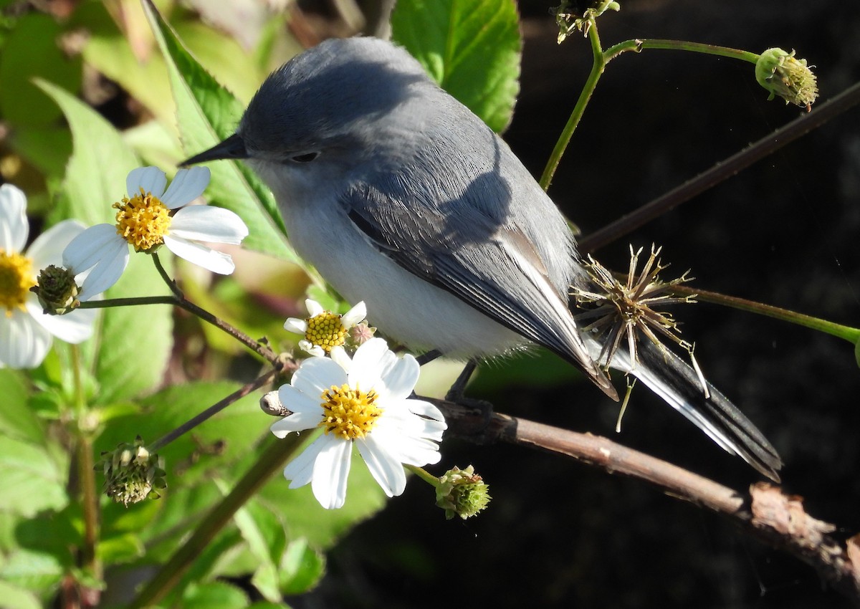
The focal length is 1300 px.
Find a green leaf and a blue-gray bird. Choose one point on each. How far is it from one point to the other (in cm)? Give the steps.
Green leaf: at (89, 203), depth ≈ 21.9 cm
Blue-gray bird: at (436, 223), depth ≈ 21.5 cm
Gap across the image ≈ 5.9 cm
Depth gap = 21.9 − 21.5 = 0.4 cm
Distance = √(gap across the image² + depth gap²) = √(5.9² + 0.4²) = 5.9 cm
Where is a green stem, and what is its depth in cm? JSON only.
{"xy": [190, 309], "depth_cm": 17.7}
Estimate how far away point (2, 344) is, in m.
0.189
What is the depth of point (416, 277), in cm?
21.9
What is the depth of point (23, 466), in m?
0.210
